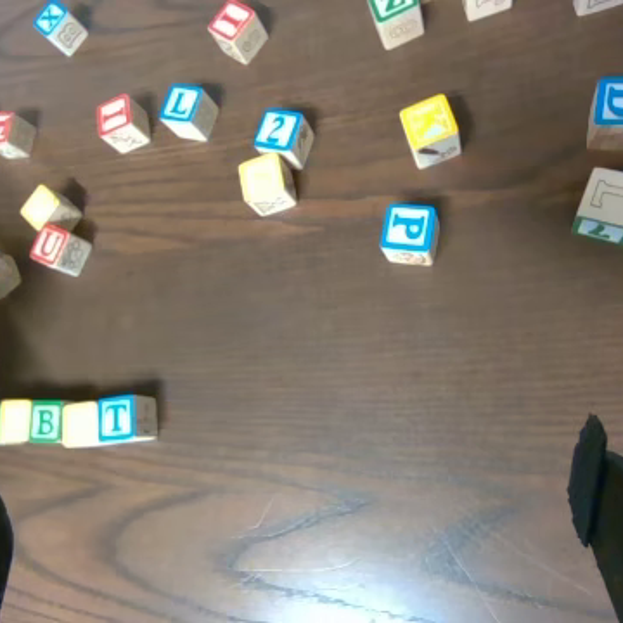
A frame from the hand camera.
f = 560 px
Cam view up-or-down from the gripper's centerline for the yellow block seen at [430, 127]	Up
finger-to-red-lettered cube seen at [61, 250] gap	39 centimeters
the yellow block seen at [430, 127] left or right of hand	Right
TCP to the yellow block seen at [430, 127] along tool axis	30 centimeters
